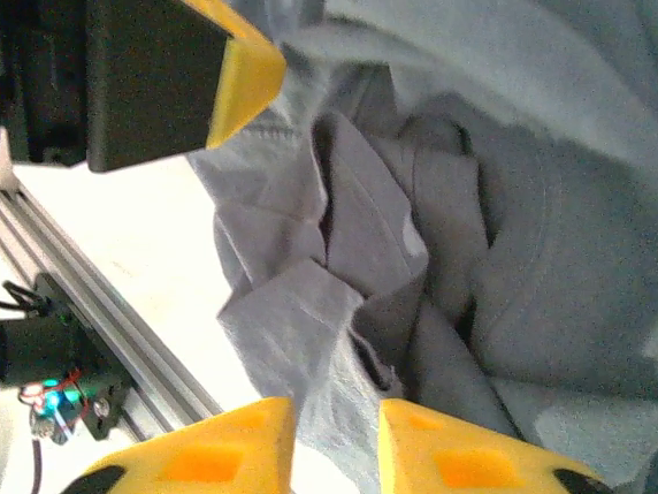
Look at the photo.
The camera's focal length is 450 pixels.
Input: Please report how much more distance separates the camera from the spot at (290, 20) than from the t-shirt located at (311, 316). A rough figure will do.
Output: 59 mm
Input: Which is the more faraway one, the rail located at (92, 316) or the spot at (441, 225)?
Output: the rail located at (92, 316)
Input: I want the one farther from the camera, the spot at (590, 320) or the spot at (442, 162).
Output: the spot at (442, 162)
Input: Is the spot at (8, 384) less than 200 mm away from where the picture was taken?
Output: nope
